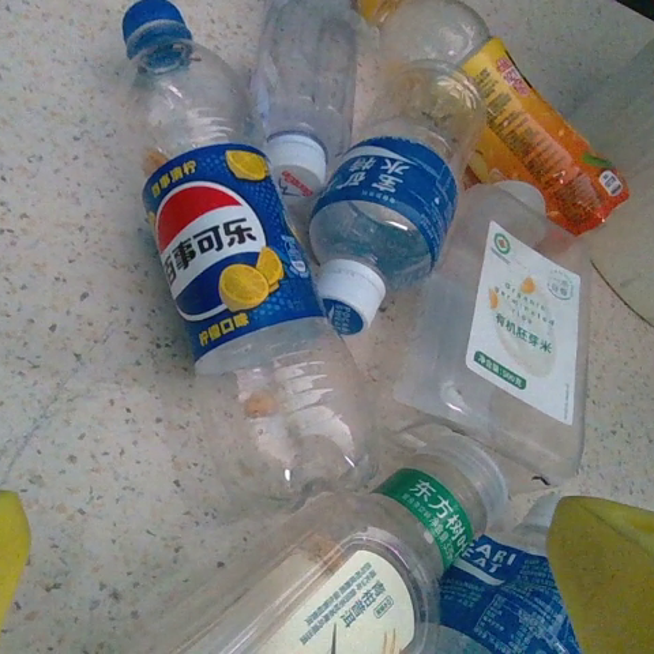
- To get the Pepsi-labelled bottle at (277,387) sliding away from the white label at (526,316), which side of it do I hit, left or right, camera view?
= right
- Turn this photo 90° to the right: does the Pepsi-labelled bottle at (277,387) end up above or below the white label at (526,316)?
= above
